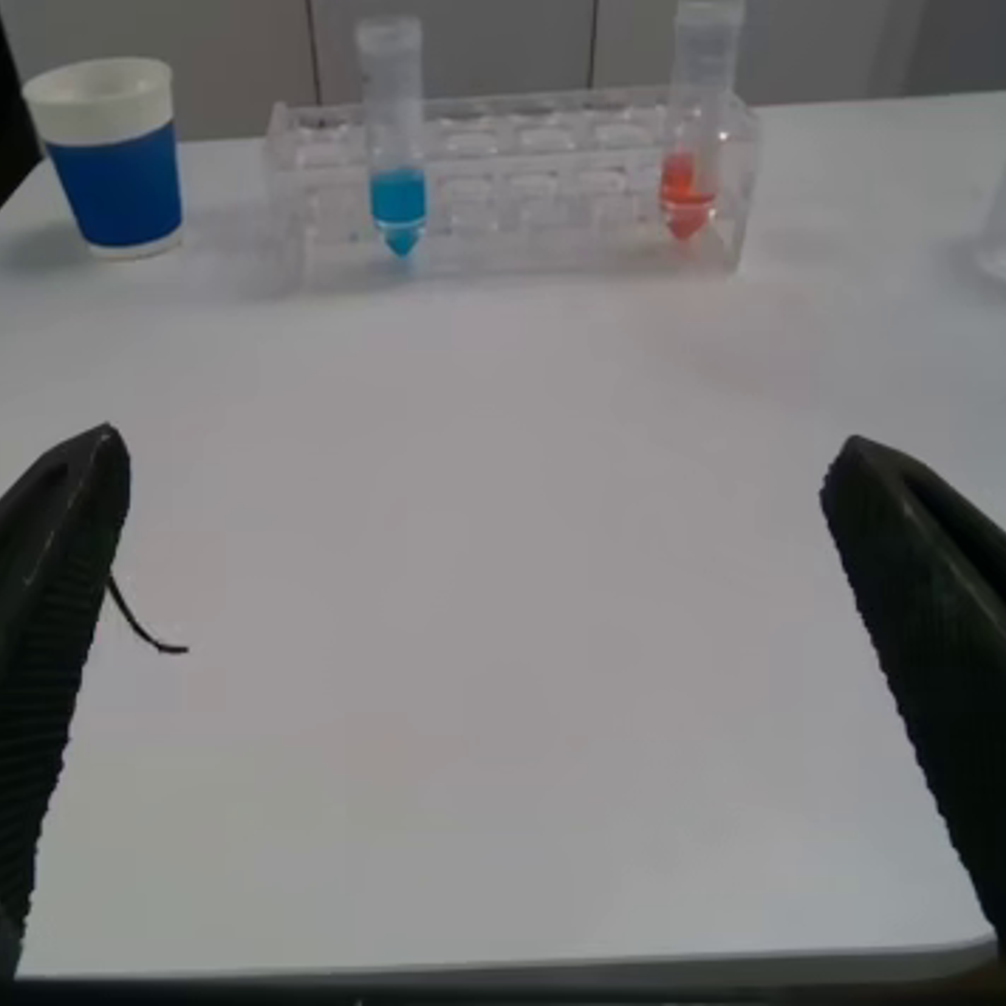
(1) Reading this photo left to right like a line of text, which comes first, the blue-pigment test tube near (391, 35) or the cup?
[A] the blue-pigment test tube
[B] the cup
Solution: B
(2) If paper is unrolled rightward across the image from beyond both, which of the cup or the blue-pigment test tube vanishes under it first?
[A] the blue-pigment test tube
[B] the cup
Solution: B
